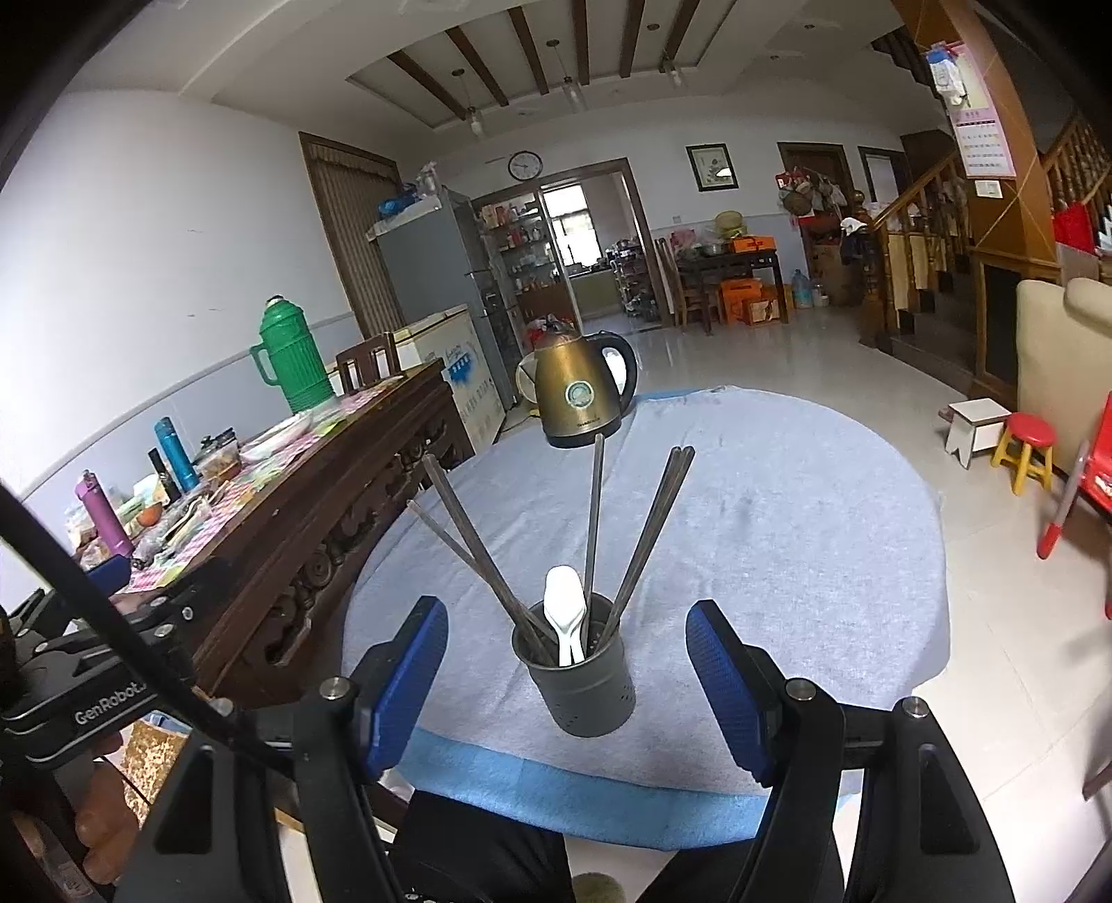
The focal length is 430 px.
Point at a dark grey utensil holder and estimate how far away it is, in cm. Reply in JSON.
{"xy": [589, 697], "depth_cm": 28.5}
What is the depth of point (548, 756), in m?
0.302
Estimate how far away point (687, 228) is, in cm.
385.9
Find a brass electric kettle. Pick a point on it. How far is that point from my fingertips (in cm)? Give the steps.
Where the fingertips would meet: at (566, 607), depth: about 12.9 cm
Brass electric kettle: at (581, 403), depth: about 77.6 cm
Forward = object depth - fingertip depth = 77.6 - 12.9 = 64.7 cm
Right of the fingertips: about 3.2 cm
Down from the fingertips: about -19.6 cm
Total distance = sqrt(forward^2 + right^2 + down^2) = sqrt(64.7^2 + 3.2^2 + (-19.6)^2) = 67.7 cm
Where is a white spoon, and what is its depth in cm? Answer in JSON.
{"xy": [565, 606], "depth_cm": 30.7}
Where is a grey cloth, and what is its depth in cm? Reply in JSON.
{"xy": [800, 522], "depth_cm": 45.7}
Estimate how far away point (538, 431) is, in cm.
95.0
